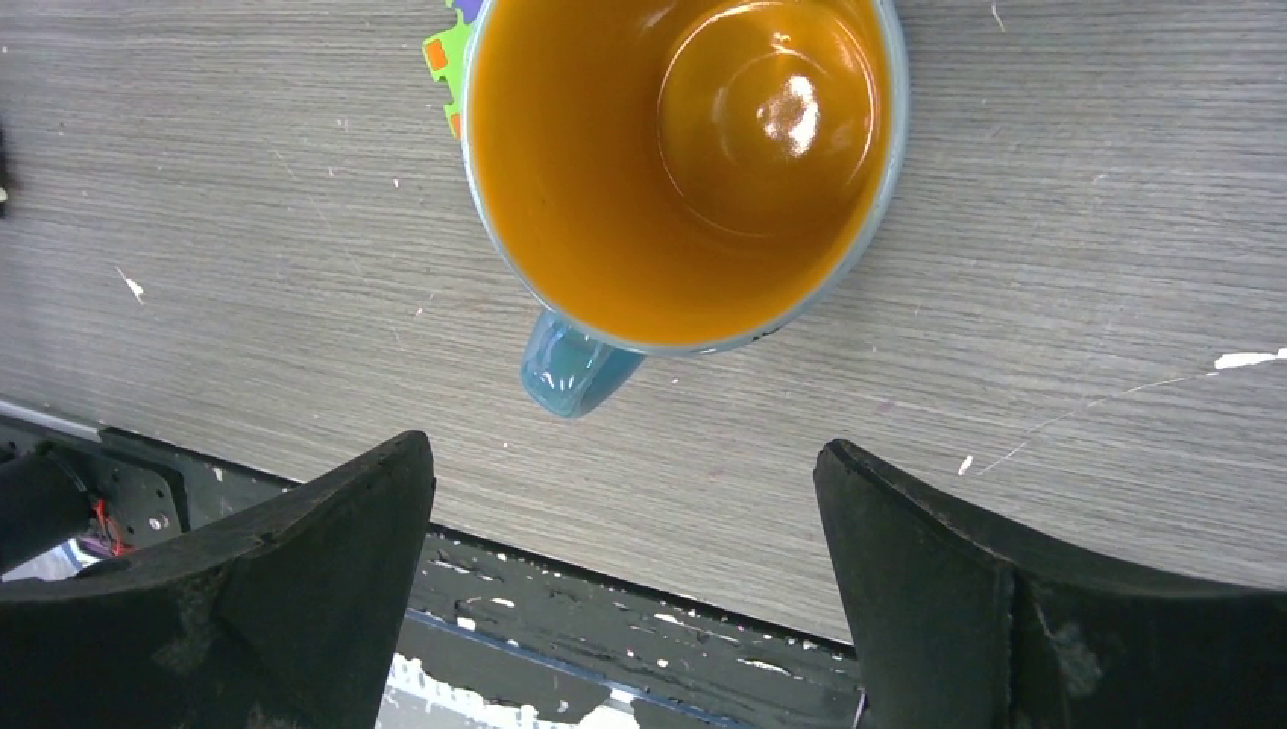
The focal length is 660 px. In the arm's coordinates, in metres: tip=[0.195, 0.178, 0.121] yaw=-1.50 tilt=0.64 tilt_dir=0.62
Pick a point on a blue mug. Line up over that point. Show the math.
Blue mug: at (735, 137)
Spot straight below the gripper: (734, 327)
Gap right in the image ≈ -0.001 m
Gap up in the image ≈ 0.068 m
Image right, in the arm's axes = (cos(yaw), sin(yaw)) = (cos(-1.50), sin(-1.50)) = (0.071, -0.997)
Image up, in the arm's axes = (-sin(yaw), cos(yaw)) = (0.997, 0.071)
Move = gap right × image right + gap up × image up = -0.001 × (0.071, -0.997) + 0.068 × (0.997, 0.071) = (0.068, 0.006) m
New position = tip + move = (0.195, 0.178) + (0.068, 0.006) = (0.263, 0.184) m
Distance to move = √(0.068² + 0.006²) = 0.068 m
Lined up already (within 0.02 m)? 0.068 ≥ 0.02, so no
